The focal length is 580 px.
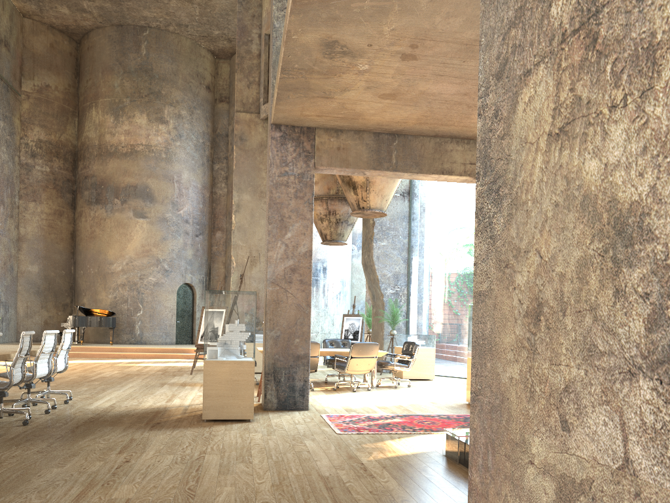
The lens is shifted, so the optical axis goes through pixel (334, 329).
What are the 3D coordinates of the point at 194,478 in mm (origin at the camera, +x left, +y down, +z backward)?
(1046, 1111, -4288)

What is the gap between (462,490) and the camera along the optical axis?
4.14 metres

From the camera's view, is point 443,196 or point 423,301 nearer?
point 443,196

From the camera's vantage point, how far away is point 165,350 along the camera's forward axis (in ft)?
60.4

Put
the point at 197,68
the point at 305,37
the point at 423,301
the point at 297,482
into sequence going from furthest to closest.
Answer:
the point at 423,301 > the point at 197,68 > the point at 305,37 > the point at 297,482

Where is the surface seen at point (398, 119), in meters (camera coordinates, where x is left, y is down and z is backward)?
(-0.82, -2.71, -7.45)

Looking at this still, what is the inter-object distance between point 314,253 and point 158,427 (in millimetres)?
15675

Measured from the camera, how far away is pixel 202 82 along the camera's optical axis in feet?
71.1

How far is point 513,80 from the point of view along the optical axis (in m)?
1.11

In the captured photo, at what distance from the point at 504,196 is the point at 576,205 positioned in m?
0.26

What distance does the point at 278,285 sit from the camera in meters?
7.76

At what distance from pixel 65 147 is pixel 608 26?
23.6 m

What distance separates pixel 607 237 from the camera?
31.9 inches

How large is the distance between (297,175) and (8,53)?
53.7 feet

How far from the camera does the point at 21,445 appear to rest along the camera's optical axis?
528 cm

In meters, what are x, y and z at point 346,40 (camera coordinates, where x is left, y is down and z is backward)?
(-0.11, -2.72, -5.41)

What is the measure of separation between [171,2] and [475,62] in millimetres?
16607

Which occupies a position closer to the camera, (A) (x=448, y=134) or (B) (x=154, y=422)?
(B) (x=154, y=422)

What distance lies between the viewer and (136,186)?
2029 cm

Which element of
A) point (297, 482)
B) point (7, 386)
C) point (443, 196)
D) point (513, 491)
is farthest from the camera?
point (443, 196)

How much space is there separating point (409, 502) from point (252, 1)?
1457cm

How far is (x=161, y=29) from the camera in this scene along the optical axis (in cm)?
2048

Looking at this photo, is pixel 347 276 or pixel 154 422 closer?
pixel 154 422
